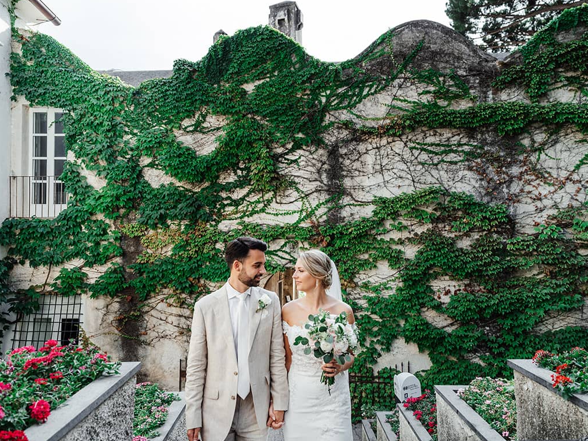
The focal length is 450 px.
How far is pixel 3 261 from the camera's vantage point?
9.35 metres

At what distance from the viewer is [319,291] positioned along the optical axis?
12.6 ft

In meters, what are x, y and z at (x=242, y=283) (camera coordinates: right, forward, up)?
(-0.39, 3.37, -0.47)

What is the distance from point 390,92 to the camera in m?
9.14

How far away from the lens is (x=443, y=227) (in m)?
8.69

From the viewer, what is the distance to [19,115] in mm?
9894

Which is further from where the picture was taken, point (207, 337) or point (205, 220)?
point (205, 220)

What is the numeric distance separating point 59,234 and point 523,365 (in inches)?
350

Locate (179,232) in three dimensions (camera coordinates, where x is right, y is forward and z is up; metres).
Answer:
(-2.34, 9.21, -0.25)

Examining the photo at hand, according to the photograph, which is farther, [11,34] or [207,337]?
[11,34]

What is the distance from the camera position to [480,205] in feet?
28.0

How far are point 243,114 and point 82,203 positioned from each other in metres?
3.82

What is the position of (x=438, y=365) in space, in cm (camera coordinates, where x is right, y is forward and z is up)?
(272, 833, -274)

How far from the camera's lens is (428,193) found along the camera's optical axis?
341 inches

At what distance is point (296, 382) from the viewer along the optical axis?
372 centimetres

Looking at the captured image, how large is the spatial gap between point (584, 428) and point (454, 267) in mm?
5713

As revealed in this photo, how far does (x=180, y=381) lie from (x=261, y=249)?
265 inches

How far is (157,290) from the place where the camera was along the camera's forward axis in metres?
9.19

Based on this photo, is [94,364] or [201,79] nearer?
[94,364]

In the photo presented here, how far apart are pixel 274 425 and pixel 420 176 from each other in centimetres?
667

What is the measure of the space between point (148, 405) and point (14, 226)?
6.17 metres
